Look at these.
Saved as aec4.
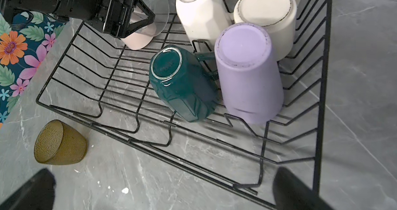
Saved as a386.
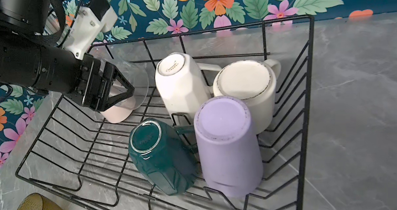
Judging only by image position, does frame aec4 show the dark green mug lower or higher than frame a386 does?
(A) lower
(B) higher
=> B
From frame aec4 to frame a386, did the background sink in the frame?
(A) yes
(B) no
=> A
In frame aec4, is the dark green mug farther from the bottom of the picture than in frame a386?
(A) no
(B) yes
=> B
